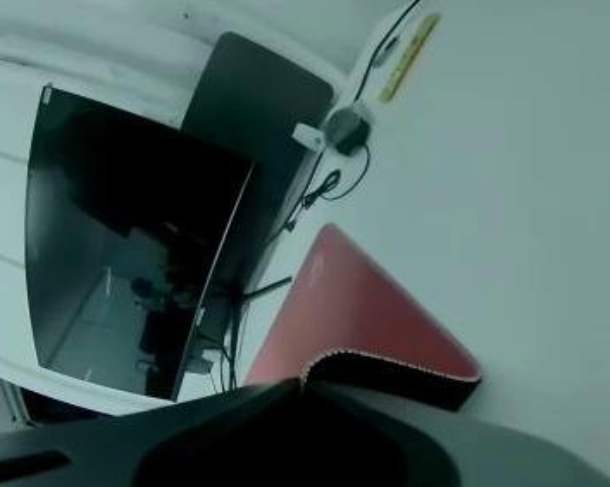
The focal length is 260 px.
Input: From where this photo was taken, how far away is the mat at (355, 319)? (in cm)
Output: 25.2 cm
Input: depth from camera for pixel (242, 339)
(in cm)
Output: 54.8 cm
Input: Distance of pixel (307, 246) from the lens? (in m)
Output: 0.410 m
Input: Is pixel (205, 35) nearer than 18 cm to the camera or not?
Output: no
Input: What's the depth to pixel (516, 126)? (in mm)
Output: 157 mm
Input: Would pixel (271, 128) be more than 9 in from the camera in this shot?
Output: yes
